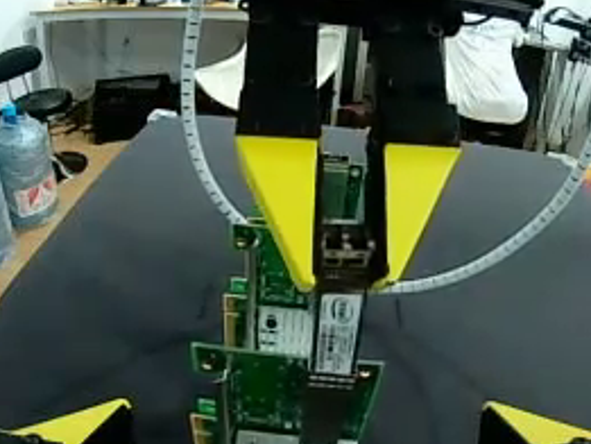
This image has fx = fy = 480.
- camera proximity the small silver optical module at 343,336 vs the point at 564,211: the small silver optical module at 343,336
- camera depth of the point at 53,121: 2697 millimeters
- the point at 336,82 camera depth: 2149 millimeters
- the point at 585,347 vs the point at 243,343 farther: the point at 585,347
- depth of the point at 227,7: 2211 millimeters
